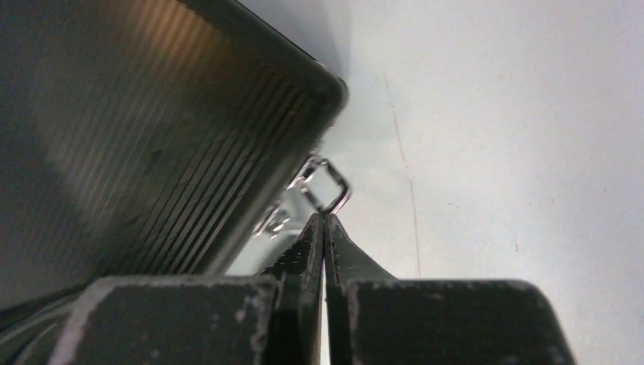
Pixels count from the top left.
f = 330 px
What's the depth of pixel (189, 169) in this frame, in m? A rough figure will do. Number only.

0.20

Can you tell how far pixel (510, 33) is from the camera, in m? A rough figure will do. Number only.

0.19

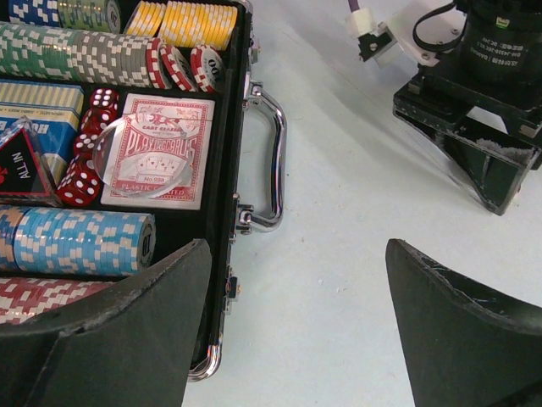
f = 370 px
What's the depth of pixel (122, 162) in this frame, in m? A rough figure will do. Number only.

0.25

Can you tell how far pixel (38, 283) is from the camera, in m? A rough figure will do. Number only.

0.21

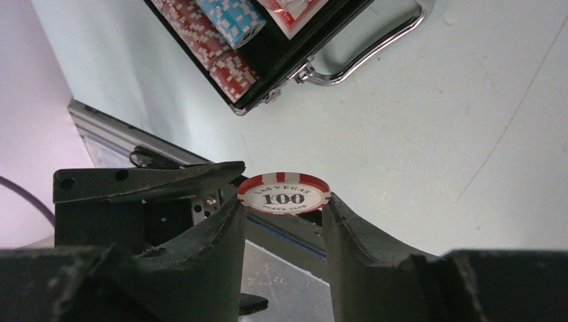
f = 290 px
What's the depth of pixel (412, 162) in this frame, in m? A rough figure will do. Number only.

0.28

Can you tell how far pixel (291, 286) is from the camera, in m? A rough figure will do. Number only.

0.53

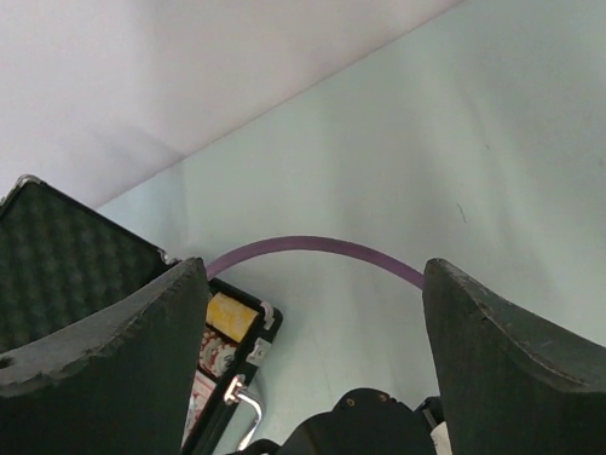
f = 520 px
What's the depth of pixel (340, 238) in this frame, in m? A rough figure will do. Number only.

0.62

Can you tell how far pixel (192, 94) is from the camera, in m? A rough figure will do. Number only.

0.79

